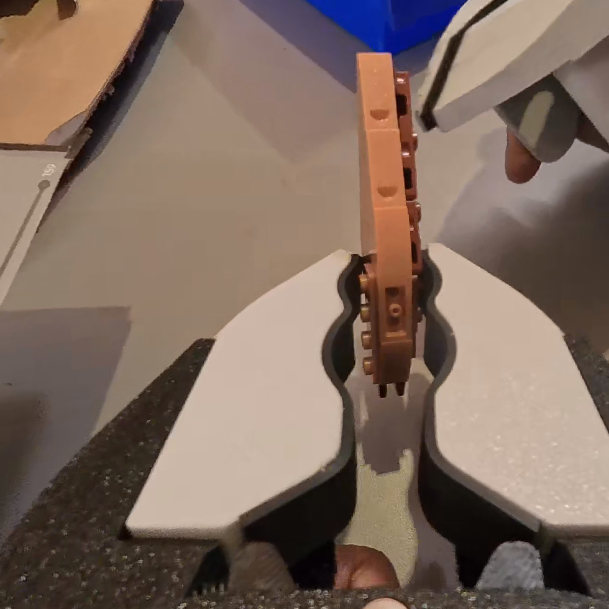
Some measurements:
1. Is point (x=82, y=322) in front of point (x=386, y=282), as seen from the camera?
No.
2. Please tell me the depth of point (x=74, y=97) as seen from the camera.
30.5 cm.
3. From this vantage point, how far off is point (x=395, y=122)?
11.3 cm.
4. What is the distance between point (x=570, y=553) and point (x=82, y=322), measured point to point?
20.3 cm.
